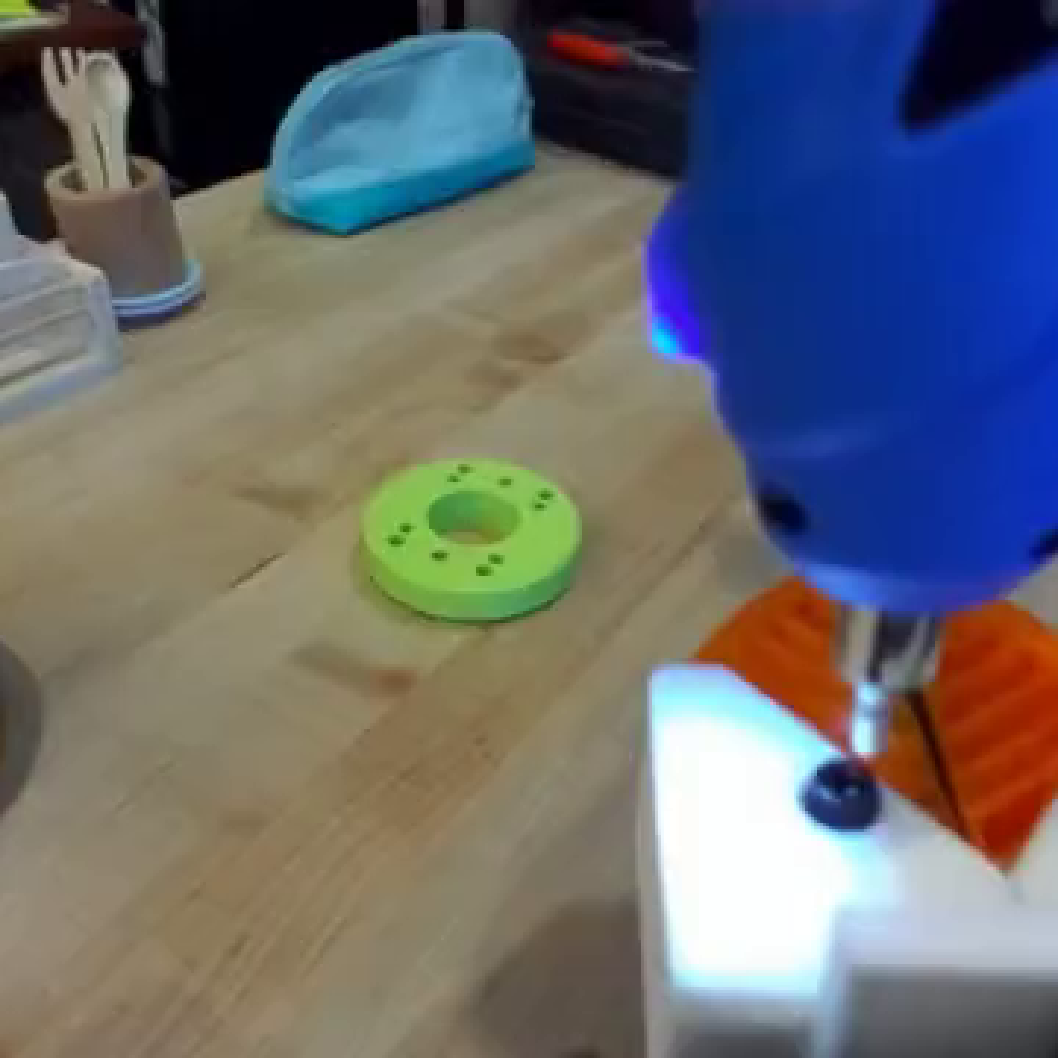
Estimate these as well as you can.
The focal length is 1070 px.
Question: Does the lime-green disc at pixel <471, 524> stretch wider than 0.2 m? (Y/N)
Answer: N

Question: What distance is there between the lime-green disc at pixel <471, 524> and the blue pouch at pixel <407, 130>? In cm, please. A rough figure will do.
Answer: 37

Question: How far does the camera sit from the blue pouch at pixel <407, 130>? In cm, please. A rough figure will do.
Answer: 71

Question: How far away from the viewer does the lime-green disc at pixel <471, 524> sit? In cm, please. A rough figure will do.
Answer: 45

